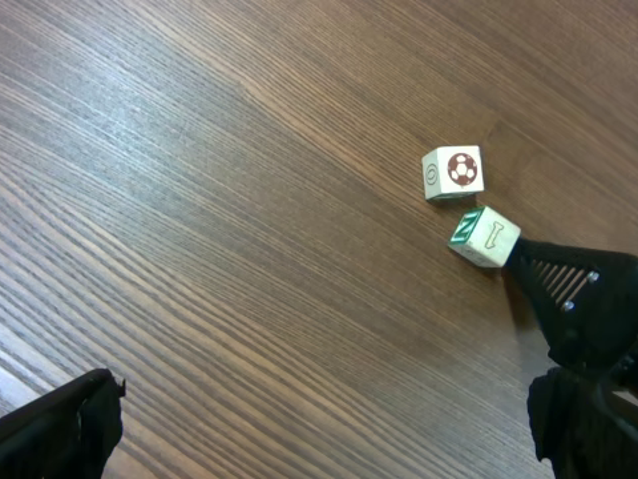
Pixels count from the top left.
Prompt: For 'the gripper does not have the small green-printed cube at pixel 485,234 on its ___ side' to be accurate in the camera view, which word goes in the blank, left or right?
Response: left

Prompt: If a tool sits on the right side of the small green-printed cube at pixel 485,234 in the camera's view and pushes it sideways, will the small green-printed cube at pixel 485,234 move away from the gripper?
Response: no

